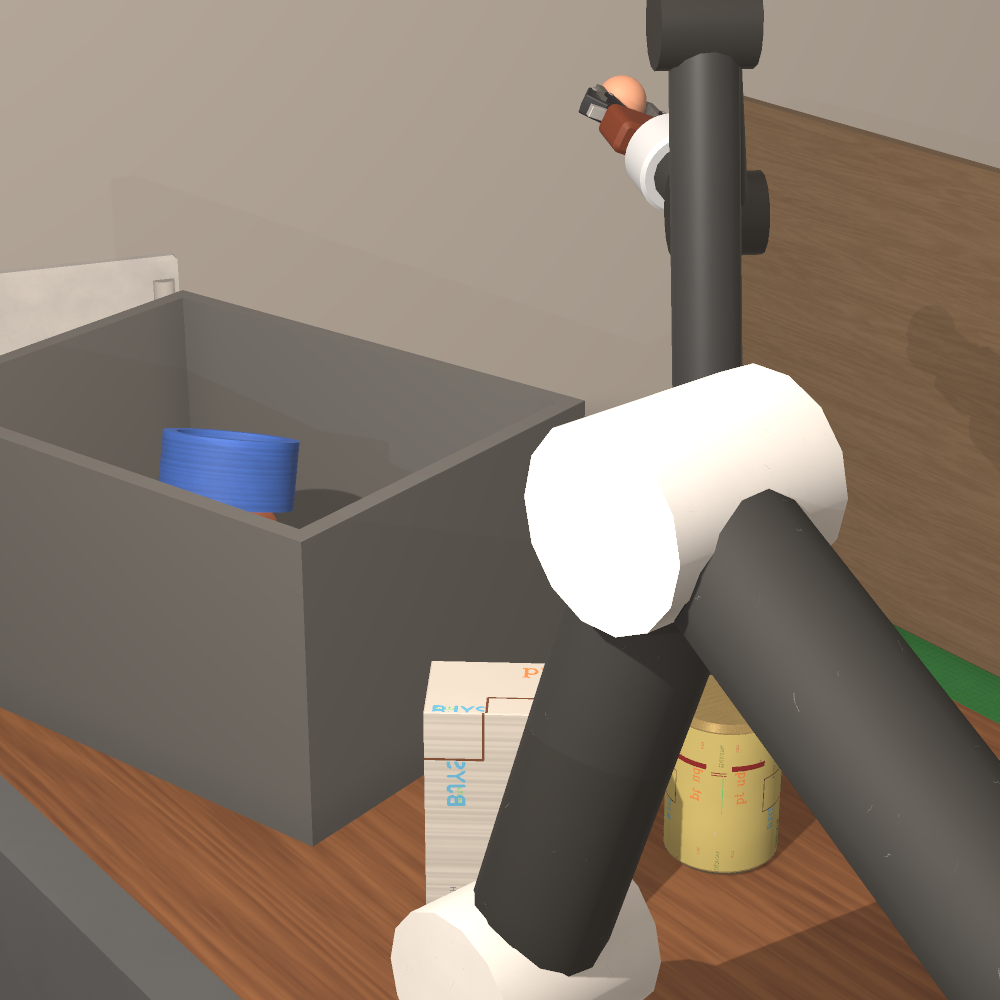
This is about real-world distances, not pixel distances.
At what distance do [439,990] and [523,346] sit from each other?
138.46 inches

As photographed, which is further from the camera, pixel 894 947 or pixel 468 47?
pixel 468 47

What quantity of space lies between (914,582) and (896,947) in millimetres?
2443

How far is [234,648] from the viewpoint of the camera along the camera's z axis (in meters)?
1.464

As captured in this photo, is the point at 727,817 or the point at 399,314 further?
the point at 399,314

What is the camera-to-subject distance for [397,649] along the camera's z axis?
1.501 metres

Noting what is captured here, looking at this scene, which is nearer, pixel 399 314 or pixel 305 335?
pixel 305 335

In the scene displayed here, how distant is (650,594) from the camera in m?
0.924

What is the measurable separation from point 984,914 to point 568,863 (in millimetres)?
271

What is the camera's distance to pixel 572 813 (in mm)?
1041

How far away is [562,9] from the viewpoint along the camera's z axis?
171.29 inches

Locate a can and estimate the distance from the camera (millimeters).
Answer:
[722, 792], 1422 millimeters

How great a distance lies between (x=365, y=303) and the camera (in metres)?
4.445

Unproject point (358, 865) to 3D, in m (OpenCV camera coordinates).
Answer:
(-0.091, 0.236, 1.461)

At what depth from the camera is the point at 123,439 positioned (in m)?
1.800

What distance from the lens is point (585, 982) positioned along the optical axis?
3.680 ft

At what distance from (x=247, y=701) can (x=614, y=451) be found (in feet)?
2.014

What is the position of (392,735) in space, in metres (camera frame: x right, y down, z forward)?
(-0.072, 0.158, 1.522)
